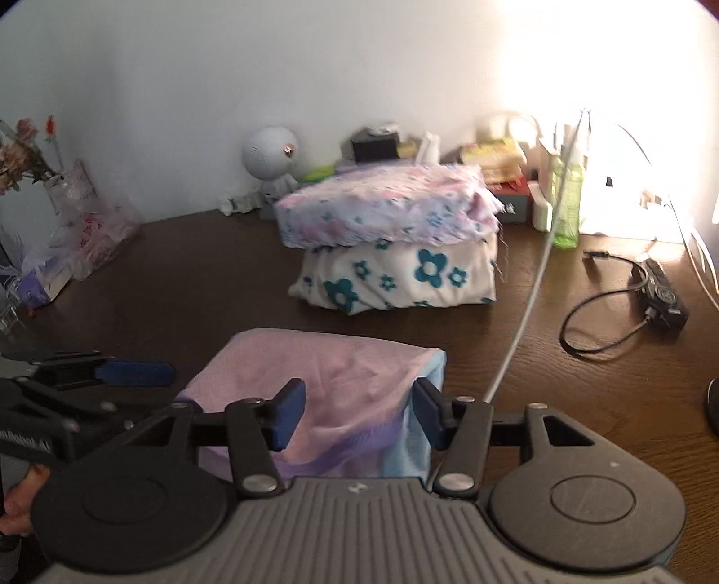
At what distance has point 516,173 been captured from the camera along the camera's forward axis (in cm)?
34.0

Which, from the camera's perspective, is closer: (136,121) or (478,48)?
(478,48)

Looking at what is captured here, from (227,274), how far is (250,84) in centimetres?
30.1

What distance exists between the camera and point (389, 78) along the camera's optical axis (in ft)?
1.194

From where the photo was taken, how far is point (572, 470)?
51mm

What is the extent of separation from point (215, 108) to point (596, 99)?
1.859ft

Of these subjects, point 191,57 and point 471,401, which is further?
point 191,57

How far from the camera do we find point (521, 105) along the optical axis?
0.332 meters

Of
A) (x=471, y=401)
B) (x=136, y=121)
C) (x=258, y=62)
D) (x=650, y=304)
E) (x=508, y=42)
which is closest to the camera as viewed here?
(x=471, y=401)

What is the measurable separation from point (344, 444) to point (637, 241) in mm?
344

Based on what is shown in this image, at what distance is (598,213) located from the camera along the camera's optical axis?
0.935 feet

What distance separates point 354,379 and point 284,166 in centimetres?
38.6

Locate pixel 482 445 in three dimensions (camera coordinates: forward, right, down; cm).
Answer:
(7.1, 2.9, 3.3)

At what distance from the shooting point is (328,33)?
0.338 metres

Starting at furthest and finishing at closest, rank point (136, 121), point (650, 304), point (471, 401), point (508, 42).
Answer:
point (136, 121), point (508, 42), point (650, 304), point (471, 401)

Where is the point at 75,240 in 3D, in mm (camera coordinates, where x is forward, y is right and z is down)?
(557, -659, -148)

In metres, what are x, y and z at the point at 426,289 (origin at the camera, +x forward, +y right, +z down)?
(0.243, 0.048, -0.010)

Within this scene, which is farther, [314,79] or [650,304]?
[314,79]

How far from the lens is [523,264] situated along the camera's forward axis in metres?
0.284

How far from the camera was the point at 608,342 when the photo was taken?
0.655 feet

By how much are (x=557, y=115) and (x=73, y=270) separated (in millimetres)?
897

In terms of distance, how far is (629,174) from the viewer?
0.981 feet

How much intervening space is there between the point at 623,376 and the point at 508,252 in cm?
16.3
